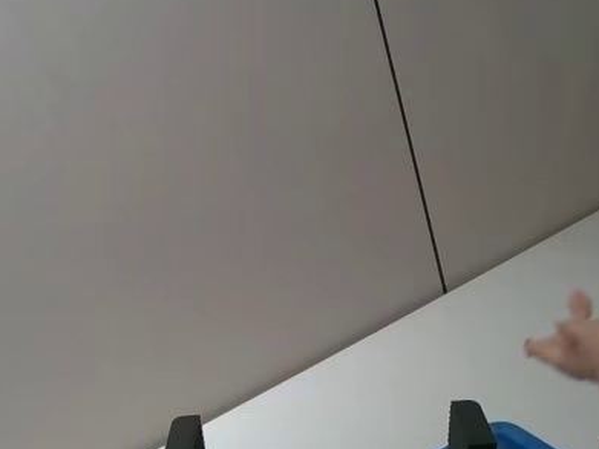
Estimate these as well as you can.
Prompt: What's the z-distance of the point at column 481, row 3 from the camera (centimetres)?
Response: 61.9cm

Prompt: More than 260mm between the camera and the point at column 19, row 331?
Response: Yes

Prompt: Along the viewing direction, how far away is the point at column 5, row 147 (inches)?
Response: 17.3in

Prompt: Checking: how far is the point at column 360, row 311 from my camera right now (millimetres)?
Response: 610mm

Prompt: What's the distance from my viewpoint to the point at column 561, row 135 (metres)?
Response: 0.701m

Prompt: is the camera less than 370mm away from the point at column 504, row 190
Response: No

